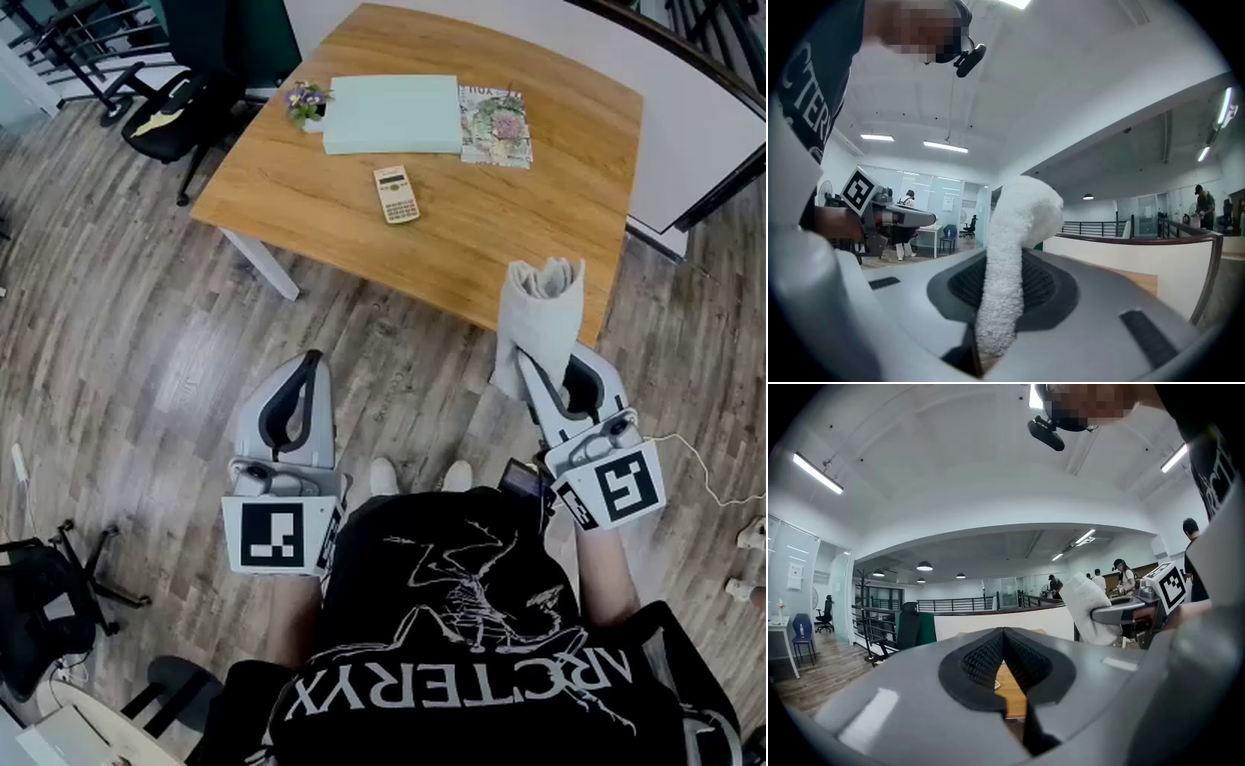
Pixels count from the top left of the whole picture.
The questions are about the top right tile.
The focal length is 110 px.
<question>Which is closest to the camera between the point at column 1007, row 110 and the white cloth at column 1006, row 254?</question>
<answer>white cloth at column 1006, row 254</answer>
<question>Which is closer: the point at column 960, row 174, the point at column 1036, row 93?</question>
<answer>point at column 1036, row 93</answer>
<question>Which is the far one, the point at column 995, row 186 or the point at column 1027, row 142?</question>
<answer>point at column 995, row 186</answer>
